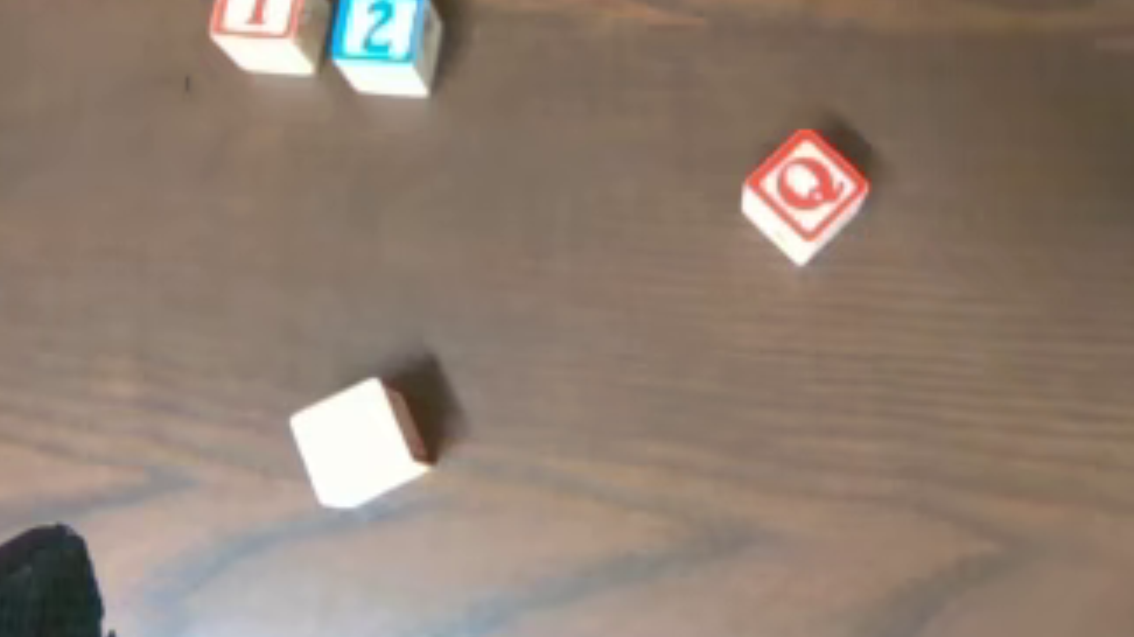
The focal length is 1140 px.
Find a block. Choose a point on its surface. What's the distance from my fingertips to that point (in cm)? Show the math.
Where the fingertips would meet: at (634, 611), depth: about 9.5 cm
Block: at (355, 432), depth: about 35.8 cm
Ahead = object depth - fingertip depth = 35.8 - 9.5 = 26.3 cm
Right of the fingertips: about -8.9 cm
Down from the fingertips: about 4.0 cm
Straight-line distance = sqrt(ahead^2 + right^2 + down^2) = sqrt(26.3^2 + (-8.9)^2 + 4.0^2) = 28.1 cm
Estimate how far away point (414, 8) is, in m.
0.399
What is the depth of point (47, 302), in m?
0.408
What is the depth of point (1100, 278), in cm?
38.9
